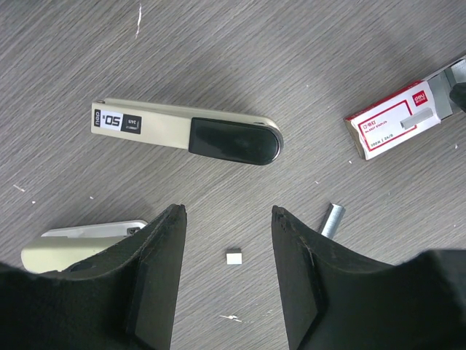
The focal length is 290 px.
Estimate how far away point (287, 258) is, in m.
0.107
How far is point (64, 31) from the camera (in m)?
0.229
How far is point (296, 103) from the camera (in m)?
0.243
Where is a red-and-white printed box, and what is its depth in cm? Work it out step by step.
Pixel: (381, 127)
Edges: (354, 140), (433, 99)
Apparent size = sqrt((433 - 354)^2 + (140 - 99)^2) = 89 px
True size ≈ 7.0 cm
Distance = focal length * true size / apparent size = 290 * 7.0 / 89 = 22.8 cm
